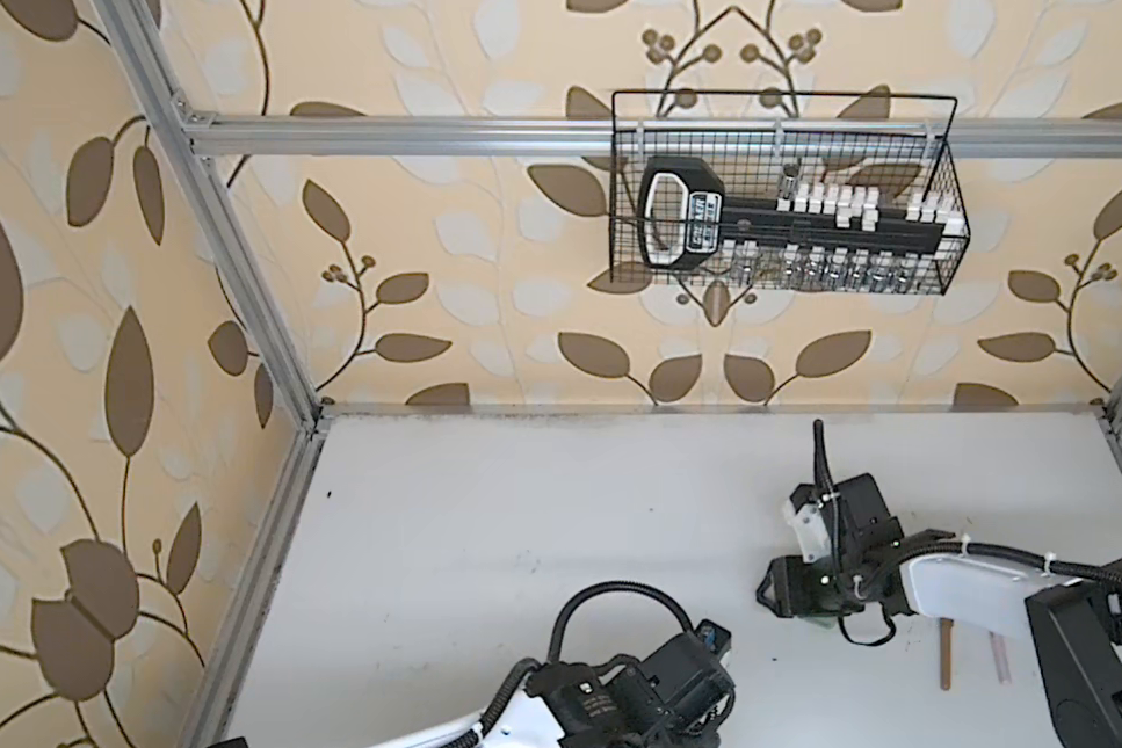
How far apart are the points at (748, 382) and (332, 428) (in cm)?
60.2
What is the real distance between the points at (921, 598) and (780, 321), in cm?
52.2
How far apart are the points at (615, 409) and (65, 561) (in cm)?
69.0
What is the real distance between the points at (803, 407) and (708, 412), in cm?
14.0
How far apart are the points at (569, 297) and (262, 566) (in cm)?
53.3
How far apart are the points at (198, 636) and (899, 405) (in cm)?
97.4
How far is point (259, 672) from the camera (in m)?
0.988
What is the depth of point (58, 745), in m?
0.775
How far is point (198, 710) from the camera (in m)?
0.992
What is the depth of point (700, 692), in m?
0.633
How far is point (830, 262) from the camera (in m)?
0.889
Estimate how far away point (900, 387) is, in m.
1.237
